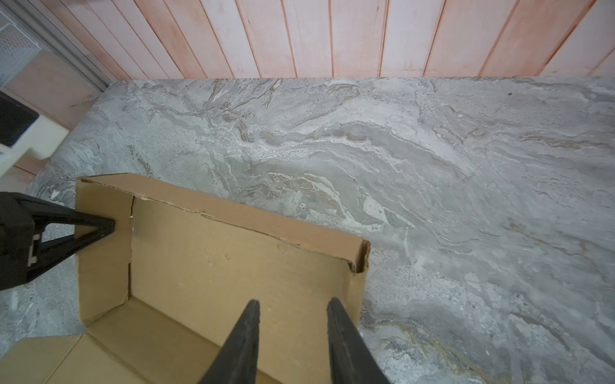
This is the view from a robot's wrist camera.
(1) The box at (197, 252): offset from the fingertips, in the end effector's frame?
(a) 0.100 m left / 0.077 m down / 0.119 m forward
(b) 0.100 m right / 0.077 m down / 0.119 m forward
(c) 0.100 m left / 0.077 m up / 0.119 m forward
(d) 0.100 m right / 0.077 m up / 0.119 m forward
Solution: (a)
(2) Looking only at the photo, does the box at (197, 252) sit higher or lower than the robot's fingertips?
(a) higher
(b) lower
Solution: (a)
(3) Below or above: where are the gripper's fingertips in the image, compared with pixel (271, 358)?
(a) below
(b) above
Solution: (b)
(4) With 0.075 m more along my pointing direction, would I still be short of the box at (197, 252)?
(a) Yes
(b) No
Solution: (a)
